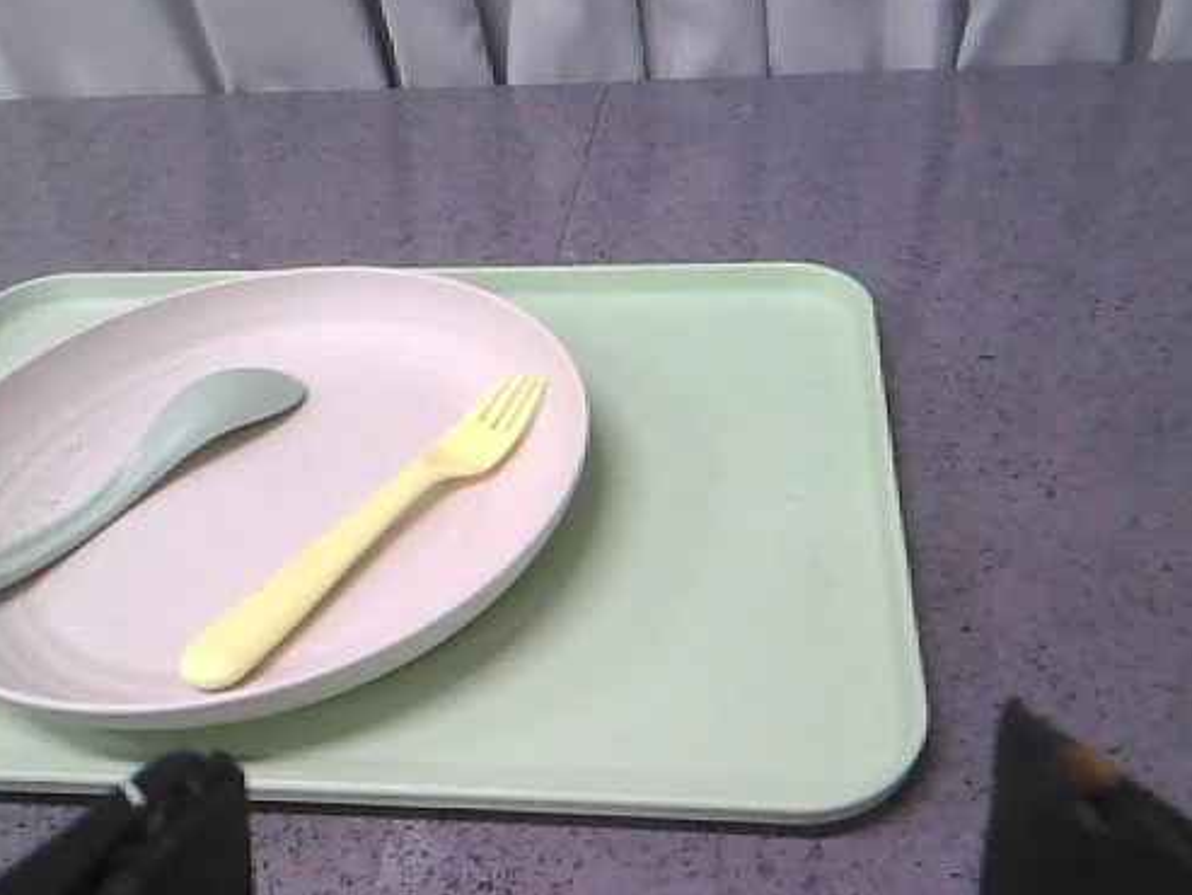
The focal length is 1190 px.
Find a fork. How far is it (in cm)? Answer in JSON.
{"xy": [245, 637], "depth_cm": 35.2}
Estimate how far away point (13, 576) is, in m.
0.380
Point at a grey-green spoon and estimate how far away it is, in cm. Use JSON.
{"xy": [235, 397], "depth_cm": 43.6}
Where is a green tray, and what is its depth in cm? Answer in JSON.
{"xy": [702, 656], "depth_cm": 34.3}
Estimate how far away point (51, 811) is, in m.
0.326
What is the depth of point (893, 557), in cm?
36.0
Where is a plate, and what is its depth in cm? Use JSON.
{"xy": [395, 354], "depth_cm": 46.4}
